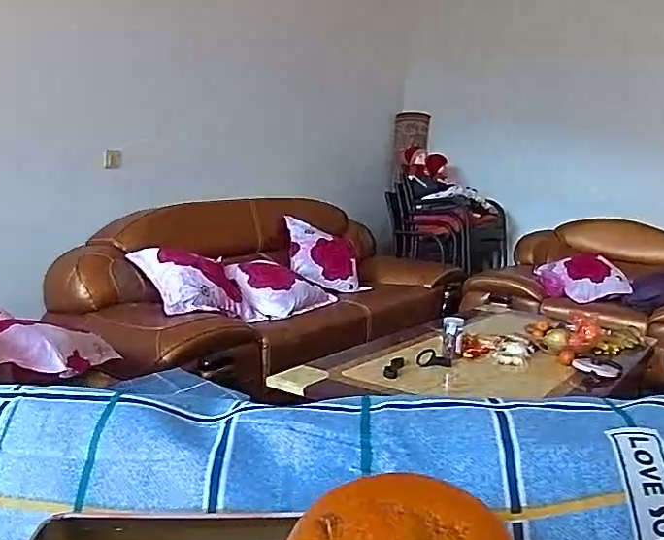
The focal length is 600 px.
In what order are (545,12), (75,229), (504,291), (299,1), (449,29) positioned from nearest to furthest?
1. (75,229)
2. (504,291)
3. (299,1)
4. (545,12)
5. (449,29)

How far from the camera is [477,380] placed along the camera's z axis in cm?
152.0

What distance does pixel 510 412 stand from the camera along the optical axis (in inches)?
12.66

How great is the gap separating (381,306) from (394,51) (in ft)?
8.057

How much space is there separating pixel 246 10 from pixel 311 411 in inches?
132.14

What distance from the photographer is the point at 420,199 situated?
3.987 m

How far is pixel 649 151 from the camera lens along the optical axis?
3.597 meters

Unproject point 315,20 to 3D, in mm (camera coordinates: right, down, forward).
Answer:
(-142, -1649, 3688)

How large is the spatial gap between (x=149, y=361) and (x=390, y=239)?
8.963ft

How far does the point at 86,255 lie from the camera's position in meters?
2.397

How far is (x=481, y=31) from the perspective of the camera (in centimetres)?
421.5

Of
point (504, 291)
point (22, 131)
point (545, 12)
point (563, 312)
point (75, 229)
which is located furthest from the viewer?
point (545, 12)

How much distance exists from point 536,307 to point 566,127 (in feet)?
5.293

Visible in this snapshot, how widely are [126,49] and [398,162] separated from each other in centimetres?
240.3

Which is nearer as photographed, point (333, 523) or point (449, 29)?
point (333, 523)

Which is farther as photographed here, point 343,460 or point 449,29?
point 449,29

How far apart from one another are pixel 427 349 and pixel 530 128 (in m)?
2.843

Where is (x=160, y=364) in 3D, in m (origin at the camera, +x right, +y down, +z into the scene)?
(-0.554, 0.286, 1.853)

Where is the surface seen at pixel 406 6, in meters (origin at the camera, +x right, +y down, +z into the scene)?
(0.531, -2.155, 4.467)

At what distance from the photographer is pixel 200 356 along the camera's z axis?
197.2 cm

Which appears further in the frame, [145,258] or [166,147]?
[166,147]

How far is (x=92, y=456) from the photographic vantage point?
0.307 meters

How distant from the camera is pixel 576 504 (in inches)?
10.58
